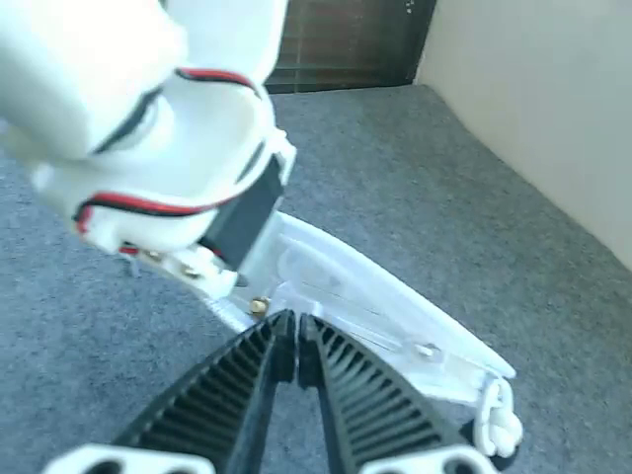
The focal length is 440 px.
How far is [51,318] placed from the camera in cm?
32.8

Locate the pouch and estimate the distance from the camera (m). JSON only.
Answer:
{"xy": [375, 307], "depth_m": 0.157}

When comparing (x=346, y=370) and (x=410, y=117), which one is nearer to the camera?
(x=346, y=370)

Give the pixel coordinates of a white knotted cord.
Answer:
(494, 420)

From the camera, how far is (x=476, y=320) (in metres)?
0.387

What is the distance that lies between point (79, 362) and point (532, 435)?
32.2 cm

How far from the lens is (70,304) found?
0.339 m

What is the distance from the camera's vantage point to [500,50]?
578 millimetres

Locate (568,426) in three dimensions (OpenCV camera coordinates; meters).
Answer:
(0.177, 0.139, 0.328)

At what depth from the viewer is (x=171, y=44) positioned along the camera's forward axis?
8.2 centimetres

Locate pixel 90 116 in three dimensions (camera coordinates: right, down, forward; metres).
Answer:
(-0.040, -0.020, 0.075)

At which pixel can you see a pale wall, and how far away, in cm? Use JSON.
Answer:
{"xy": [553, 110], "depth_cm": 52.3}

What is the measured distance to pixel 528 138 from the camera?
0.560 metres

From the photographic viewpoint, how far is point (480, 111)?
0.623 m

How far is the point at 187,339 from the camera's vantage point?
331 millimetres

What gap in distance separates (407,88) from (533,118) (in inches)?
8.64

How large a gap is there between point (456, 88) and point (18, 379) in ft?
2.045

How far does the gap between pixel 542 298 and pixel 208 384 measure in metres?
0.395

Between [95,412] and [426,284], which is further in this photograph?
[426,284]

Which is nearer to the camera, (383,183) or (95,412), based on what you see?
(95,412)
